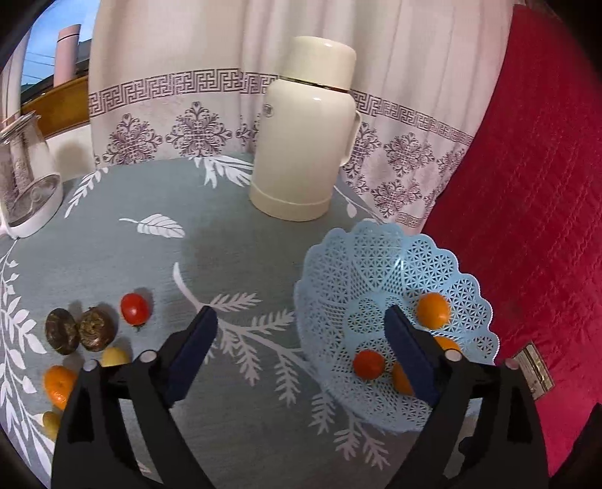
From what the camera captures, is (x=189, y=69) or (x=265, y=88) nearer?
(x=189, y=69)

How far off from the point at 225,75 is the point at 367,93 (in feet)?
0.997

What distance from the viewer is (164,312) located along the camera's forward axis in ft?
0.590

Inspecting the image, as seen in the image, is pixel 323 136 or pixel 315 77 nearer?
pixel 315 77

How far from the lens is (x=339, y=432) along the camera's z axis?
13.4 centimetres

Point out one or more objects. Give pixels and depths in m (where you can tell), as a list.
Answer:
- orange [58, 384]
- light blue lattice basket [358, 275]: 0.245 m
- red tomato [134, 309]: 0.154 m
- cream thermos jug [307, 132]: 0.244 m
- red quilted cushion [527, 207]
- glass kettle [25, 181]

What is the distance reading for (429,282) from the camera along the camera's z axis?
0.243m

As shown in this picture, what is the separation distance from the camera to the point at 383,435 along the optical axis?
0.433 ft

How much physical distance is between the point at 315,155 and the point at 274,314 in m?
0.188

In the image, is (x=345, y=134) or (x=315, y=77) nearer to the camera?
(x=315, y=77)

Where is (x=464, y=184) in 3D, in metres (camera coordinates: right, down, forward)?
(0.721, -0.270, 0.794)

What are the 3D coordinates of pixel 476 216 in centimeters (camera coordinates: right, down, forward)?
(73.4, -12.4, 74.2)

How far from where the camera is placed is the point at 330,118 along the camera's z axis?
0.775 feet

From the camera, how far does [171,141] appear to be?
406 mm

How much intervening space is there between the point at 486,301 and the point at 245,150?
0.513 metres

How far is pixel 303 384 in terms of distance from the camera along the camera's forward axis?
16.2 cm

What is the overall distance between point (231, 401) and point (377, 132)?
0.708 m

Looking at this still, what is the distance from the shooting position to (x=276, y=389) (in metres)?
0.155
